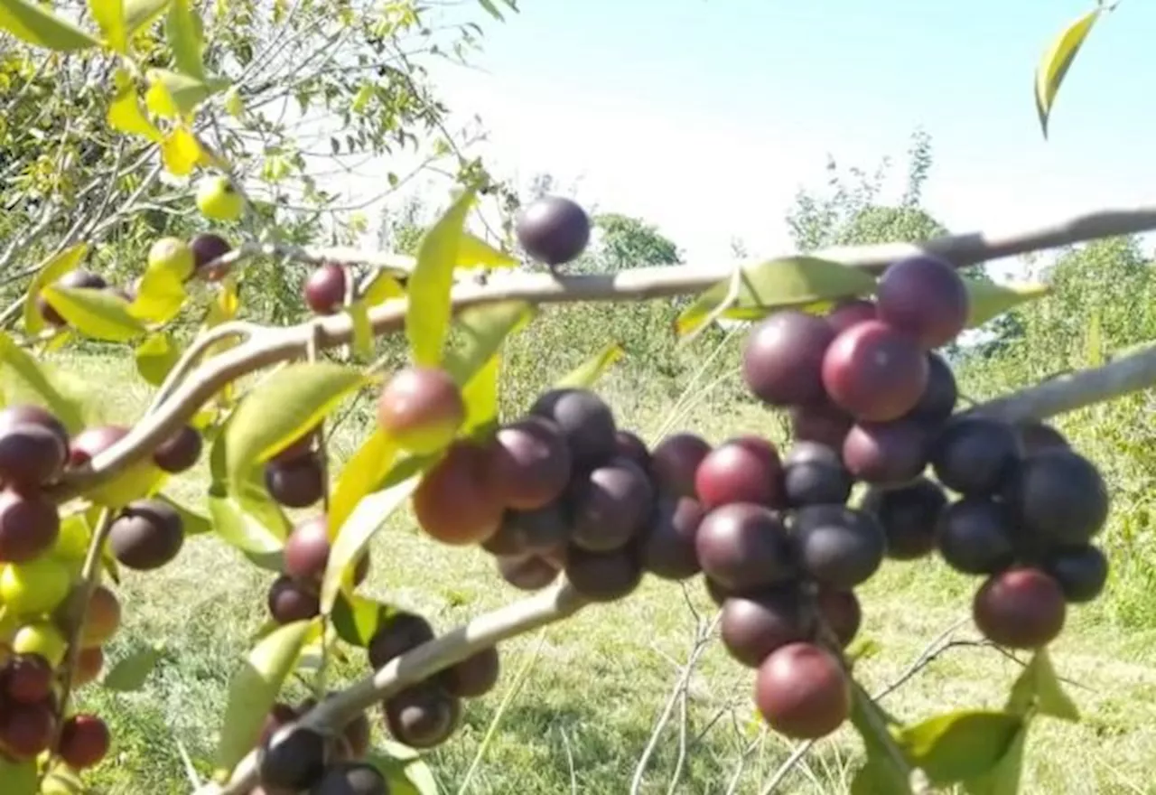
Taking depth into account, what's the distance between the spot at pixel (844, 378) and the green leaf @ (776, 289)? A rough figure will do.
It's about 2cm.
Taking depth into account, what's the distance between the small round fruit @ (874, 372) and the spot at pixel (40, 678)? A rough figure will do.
It's about 18cm.
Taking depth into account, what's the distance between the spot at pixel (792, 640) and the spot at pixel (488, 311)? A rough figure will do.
It's about 7cm.
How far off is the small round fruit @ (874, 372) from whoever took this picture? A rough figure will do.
Roughly 31cm from the viewpoint.
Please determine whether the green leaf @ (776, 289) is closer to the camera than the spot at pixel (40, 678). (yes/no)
Yes.
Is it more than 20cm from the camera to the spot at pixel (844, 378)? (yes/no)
Yes.
